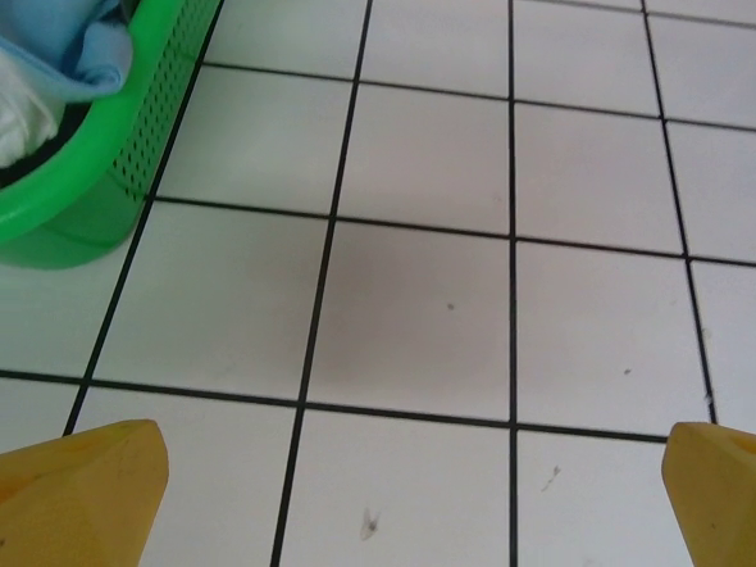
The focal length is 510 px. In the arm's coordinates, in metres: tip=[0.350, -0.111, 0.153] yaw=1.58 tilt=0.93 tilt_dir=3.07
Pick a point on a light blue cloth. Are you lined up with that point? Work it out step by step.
Light blue cloth: at (64, 33)
Spot straight below the gripper: (378, 487)
Gap right in the picture ≈ -0.122 m
Gap up in the picture ≈ 0.143 m
Picture right, in the arm's axes = (cos(yaw), sin(yaw)) = (cos(1.58), sin(1.58)) = (-0.009, 1.000)
Picture up, in the arm's axes = (-sin(yaw), cos(yaw)) = (-1.000, -0.009)
Move = gap right * picture right + gap up * picture up = -0.122 * (-0.009, 1.000) + 0.143 * (-1.000, -0.009) = (-0.142, -0.123) m
New position = tip + move = (0.350, -0.111) + (-0.142, -0.123) = (0.208, -0.234) m
Distance to move = sqrt((-0.142)^2 + (-0.123)^2) = 0.188 m
Lined up (within 0.02 m)? 0.188 >= 0.02, so no
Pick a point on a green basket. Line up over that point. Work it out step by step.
Green basket: at (69, 232)
Spot straight below the gripper: (378, 487)
Gap right in the picture ≈ -0.141 m
Gap up in the picture ≈ 0.100 m
Picture right, in the arm's axes = (cos(yaw), sin(yaw)) = (cos(1.58), sin(1.58)) = (-0.009, 1.000)
Picture up, in the arm's axes = (-sin(yaw), cos(yaw)) = (-1.000, -0.009)
Move = gap right * picture right + gap up * picture up = -0.141 * (-0.009, 1.000) + 0.100 * (-1.000, -0.009) = (-0.099, -0.142) m
New position = tip + move = (0.350, -0.111) + (-0.099, -0.142) = (0.251, -0.253) m
Distance to move = sqrt((-0.099)^2 + (-0.142)^2) = 0.173 m
Lined up to begin with (within 0.02 m)? 0.173 >= 0.02, so no
